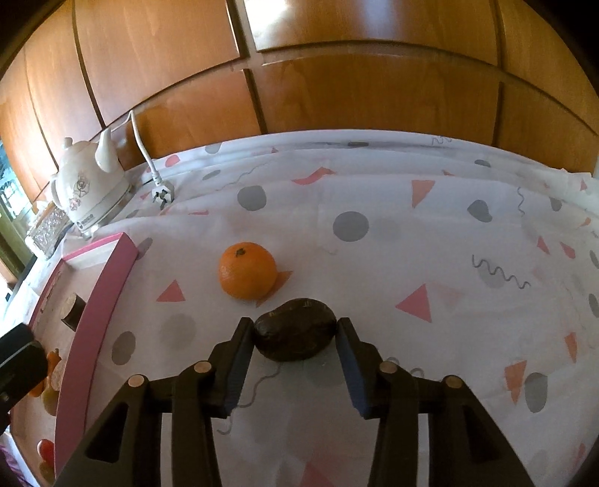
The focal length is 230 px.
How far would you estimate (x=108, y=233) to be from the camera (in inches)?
9.77

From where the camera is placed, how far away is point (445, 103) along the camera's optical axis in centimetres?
22.0

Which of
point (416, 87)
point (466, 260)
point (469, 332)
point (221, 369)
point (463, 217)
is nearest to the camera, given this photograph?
point (221, 369)

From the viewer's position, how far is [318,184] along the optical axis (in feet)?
0.656

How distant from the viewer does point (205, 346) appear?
5.33 inches

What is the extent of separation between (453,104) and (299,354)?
37.2cm

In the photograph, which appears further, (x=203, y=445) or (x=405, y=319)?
(x=405, y=319)

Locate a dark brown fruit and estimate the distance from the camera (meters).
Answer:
(296, 337), 0.103 meters

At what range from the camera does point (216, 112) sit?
0.305 meters

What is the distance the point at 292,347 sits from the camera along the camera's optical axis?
0.104m

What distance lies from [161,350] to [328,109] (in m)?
0.347

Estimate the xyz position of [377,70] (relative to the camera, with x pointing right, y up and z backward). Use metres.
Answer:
(0.113, 0.258, -0.217)

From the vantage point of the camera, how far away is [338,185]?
19.7 cm

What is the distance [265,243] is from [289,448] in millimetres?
151

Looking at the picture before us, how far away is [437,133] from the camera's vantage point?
258mm

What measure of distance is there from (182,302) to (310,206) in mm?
137

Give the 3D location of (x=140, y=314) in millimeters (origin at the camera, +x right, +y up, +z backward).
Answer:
(-129, -45, -158)

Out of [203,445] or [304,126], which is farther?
[304,126]
